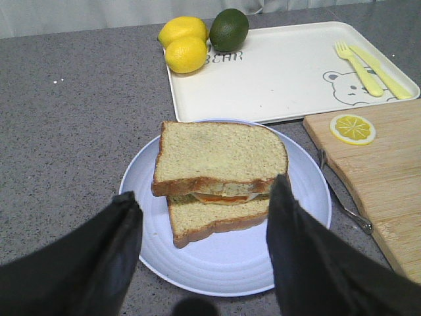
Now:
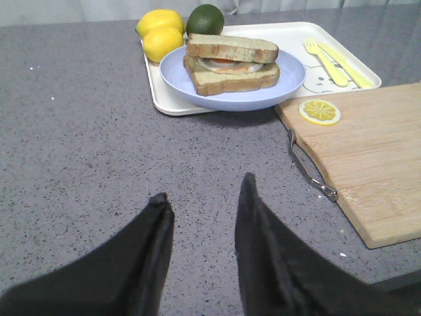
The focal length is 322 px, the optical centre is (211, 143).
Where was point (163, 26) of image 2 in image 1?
[185, 35]
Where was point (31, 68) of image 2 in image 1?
[54, 82]
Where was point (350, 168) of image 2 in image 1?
[386, 196]
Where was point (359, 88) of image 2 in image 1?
[396, 99]
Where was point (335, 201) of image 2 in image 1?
[370, 234]
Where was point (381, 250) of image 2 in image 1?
hidden
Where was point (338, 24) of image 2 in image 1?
[371, 21]
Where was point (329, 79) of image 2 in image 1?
[363, 88]
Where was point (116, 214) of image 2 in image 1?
hidden
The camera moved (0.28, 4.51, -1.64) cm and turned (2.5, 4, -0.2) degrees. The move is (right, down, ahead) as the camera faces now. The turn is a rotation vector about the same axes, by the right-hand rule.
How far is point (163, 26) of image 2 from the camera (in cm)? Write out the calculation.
Same point in image 1: (185, 35)
Lens distortion: small
Corrected for the turn = (185, 35) rotated by (-2.5, -4, 0.2) degrees = (163, 49)
Disparity in y = 49 - 26 = 23 px
Pixels from centre = 49 - 143 = -94 px
Depth = (focal length × move down - pixels from centre × move ahead) / disparity = (322 × 4.51 - (-94) × (-1.64)) / 23 = (1452.22 - 154.16) / 23 = 1298.06 / 23 = 56.4 cm
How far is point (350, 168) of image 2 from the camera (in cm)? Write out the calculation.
Same point in image 1: (386, 196)
Lens distortion: small
Corrected for the turn = (386, 196) rotated by (-2.5, -4, 0.2) degrees = (359, 209)
Disparity in y = 209 - 168 = 41 px
Pixels from centre = 209 - 143 = 66 px
Depth = (focal length × move down - pixels from centre × move ahead) / disparity = (322 × 4.51 - 66 × (-1.64)) / 41 = (1452.22 - (-108.24)) / 41 = 1560.46 / 41 = 38.1 cm
